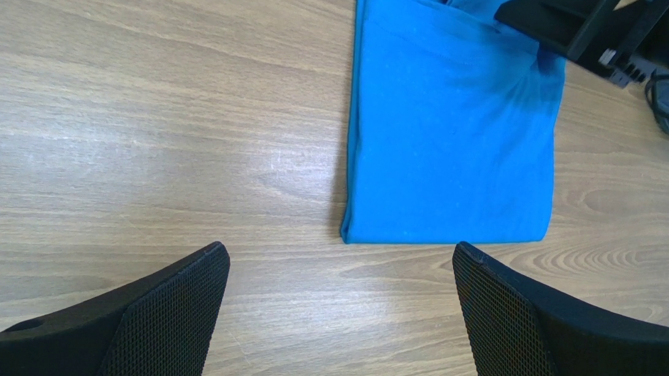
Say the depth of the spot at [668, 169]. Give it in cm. 53.1 cm
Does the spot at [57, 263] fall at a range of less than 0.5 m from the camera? Yes
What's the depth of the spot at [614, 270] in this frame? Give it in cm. 46.9 cm
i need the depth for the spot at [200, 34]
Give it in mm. 260 mm
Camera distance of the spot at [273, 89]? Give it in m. 0.280 m
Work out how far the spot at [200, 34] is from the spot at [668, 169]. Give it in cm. 61.9 cm
